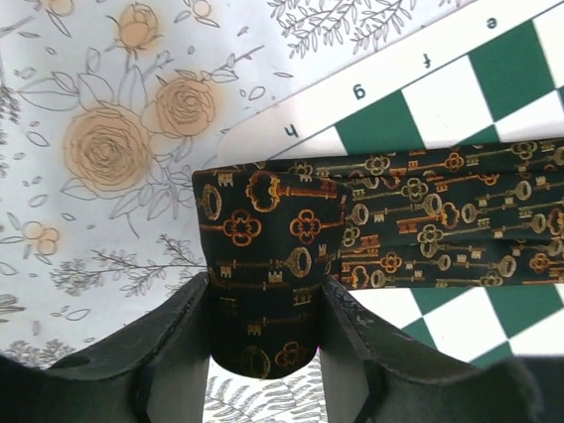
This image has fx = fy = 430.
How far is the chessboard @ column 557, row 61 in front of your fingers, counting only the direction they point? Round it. Roughly 0.12 meters.
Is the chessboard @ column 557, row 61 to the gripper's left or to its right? Right.
